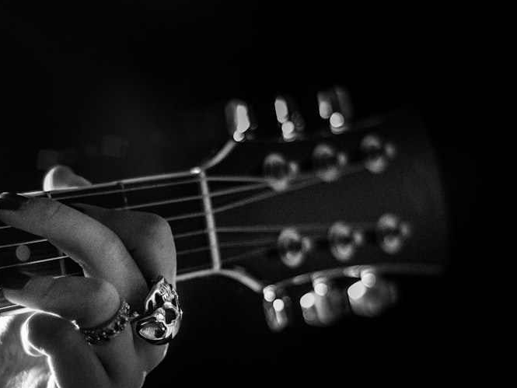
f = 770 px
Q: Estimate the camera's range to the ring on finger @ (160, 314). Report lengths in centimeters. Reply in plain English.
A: The camera is separated from the ring on finger @ (160, 314) by 28.4cm.
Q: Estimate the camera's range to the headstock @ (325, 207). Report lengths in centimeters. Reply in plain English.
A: The camera is separated from the headstock @ (325, 207) by 38.5cm.
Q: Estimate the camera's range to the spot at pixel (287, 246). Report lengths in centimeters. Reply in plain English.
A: The camera is separated from the spot at pixel (287, 246) by 36.9cm.
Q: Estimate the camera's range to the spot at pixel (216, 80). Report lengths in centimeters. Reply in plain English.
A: The camera is separated from the spot at pixel (216, 80) by 50.0cm.
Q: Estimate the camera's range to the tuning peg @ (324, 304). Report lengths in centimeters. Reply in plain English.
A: The camera is separated from the tuning peg @ (324, 304) by 37.2cm.
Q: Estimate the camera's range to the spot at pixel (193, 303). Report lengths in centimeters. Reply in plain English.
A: The camera is separated from the spot at pixel (193, 303) by 45.8cm.
